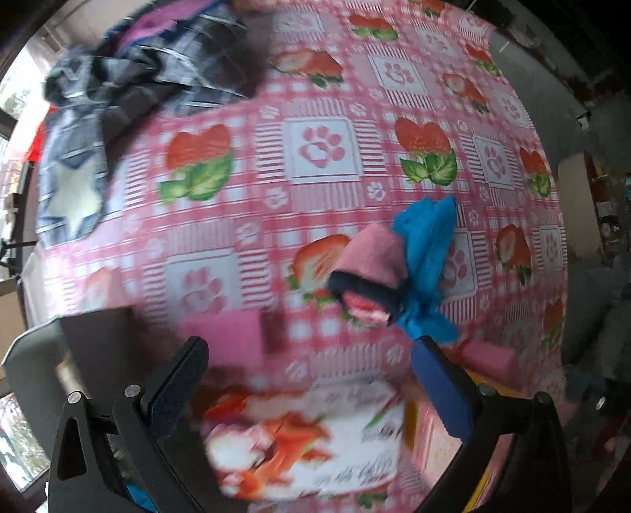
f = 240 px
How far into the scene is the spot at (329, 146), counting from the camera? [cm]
The distance between the lens and the spot at (329, 146) is 21.0 cm.
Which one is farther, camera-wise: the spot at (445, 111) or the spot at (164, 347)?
Between the spot at (445, 111) and the spot at (164, 347), the greater distance from the camera belongs to the spot at (445, 111).
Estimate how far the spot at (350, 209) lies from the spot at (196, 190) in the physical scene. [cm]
Straight-line distance, the spot at (196, 190) to the spot at (350, 209): 14.2 cm.
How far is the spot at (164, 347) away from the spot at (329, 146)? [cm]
Going straight from the spot at (164, 347) to the spot at (329, 146) covers 24.7 cm.
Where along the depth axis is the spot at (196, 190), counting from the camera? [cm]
The spot at (196, 190) appears at a camera distance of 19.7 cm.
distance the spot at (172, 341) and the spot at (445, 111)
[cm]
In the real scene, the spot at (172, 341) and the spot at (445, 111) are separated by 40.5 cm, point to point.
